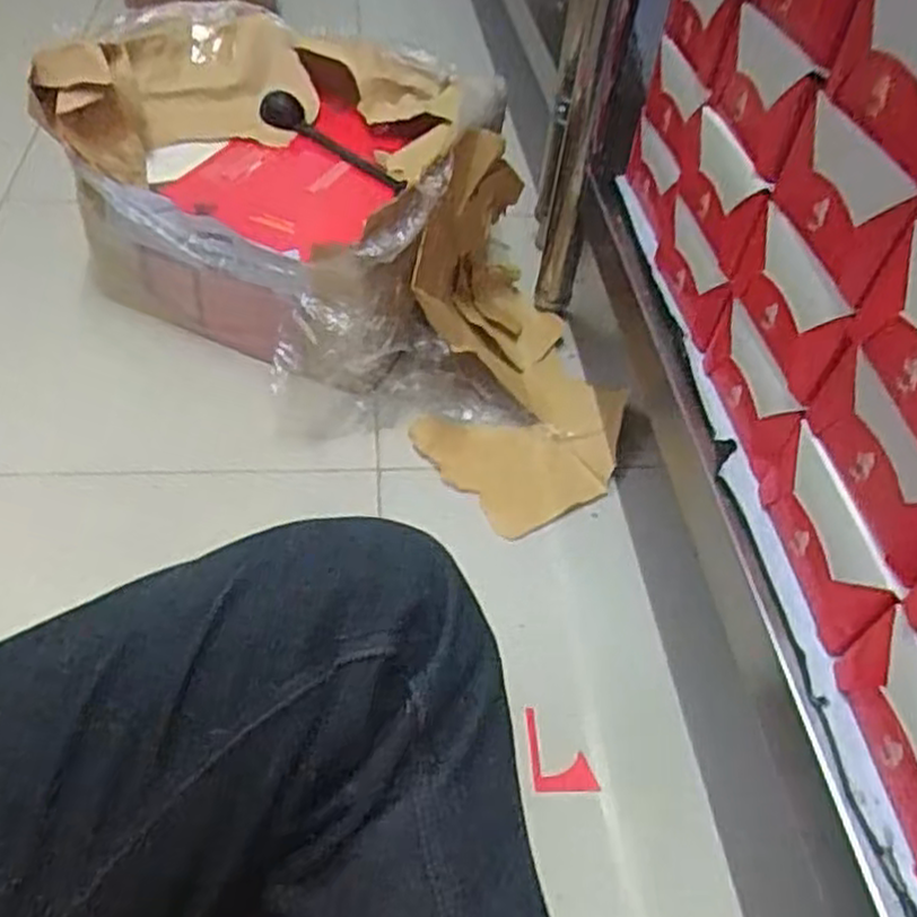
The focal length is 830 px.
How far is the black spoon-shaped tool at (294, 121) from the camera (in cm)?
79.1
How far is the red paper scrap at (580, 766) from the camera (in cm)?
55.5
